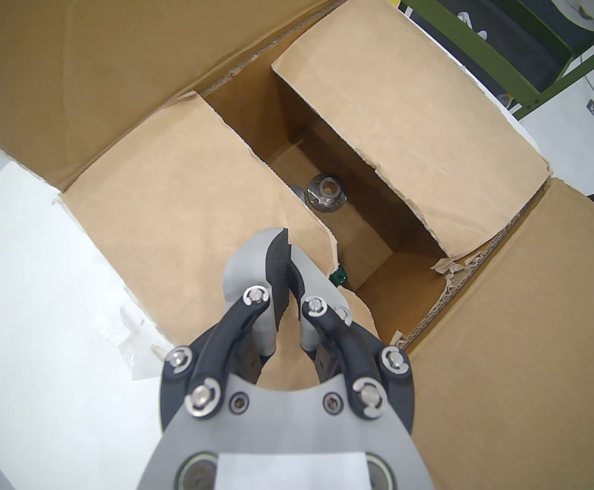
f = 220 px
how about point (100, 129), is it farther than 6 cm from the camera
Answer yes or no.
Yes.
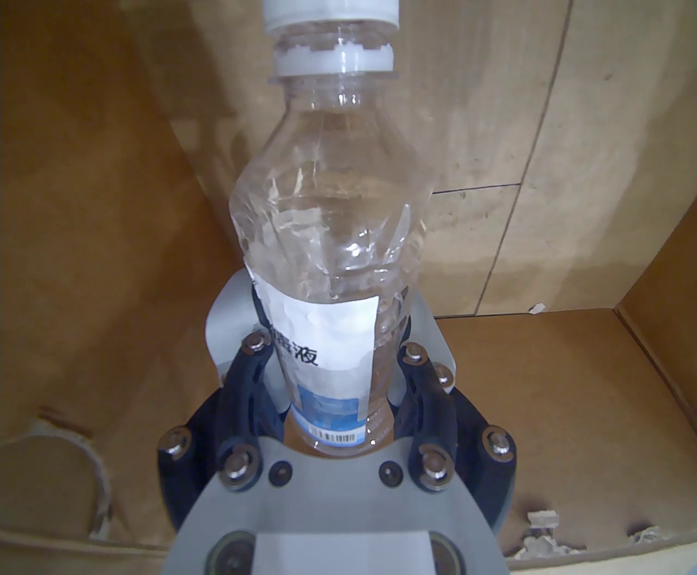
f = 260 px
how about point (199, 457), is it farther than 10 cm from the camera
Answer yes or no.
No.
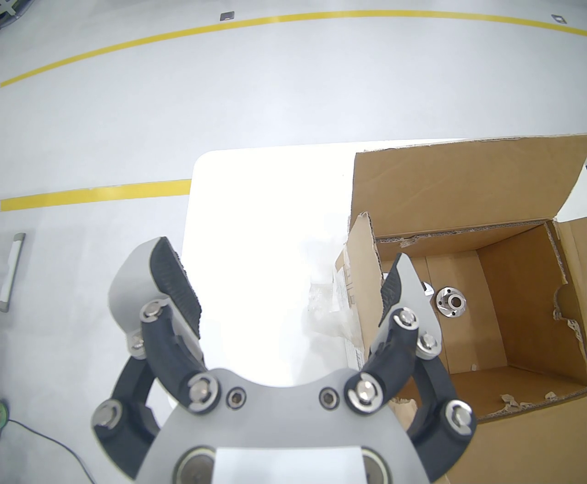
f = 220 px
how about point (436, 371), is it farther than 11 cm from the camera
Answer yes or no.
No.
